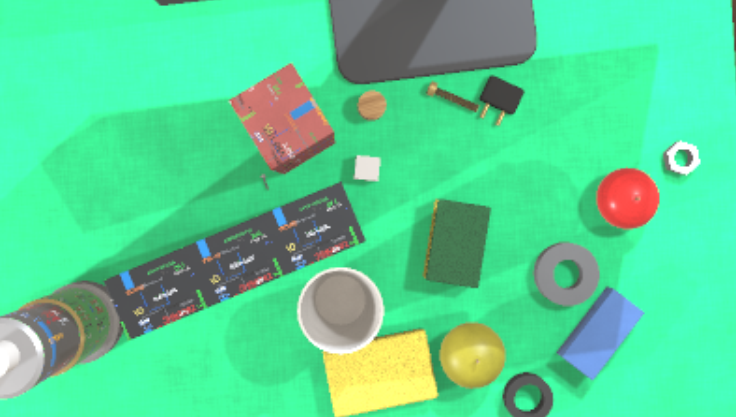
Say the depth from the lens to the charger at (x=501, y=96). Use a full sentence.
The charger at (x=501, y=96) has a depth from the camera of 1064 millimetres.
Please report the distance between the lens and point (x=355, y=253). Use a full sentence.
The image puts point (x=355, y=253) at a depth of 1078 millimetres.
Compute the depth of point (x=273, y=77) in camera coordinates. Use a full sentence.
Point (x=273, y=77) is at a depth of 861 millimetres.
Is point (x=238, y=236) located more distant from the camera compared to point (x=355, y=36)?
No.
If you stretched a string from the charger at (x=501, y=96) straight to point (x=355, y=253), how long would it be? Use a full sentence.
The distance of the charger at (x=501, y=96) from point (x=355, y=253) is about 232 millimetres.
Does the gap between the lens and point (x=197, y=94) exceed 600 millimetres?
Yes.
